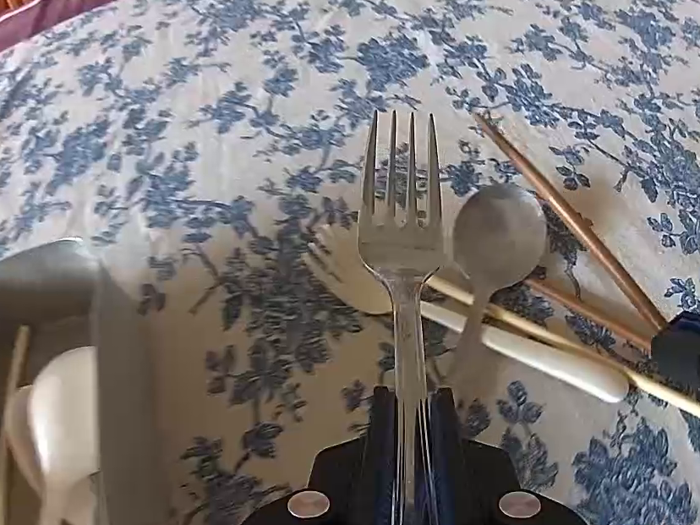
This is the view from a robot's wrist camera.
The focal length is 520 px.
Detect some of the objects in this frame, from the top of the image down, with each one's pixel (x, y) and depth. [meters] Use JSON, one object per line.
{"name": "gray metal spoon", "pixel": [500, 234], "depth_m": 0.234}
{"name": "white handled fork", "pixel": [332, 257], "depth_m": 0.246}
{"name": "wooden chopstick", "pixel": [653, 319], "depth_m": 0.222}

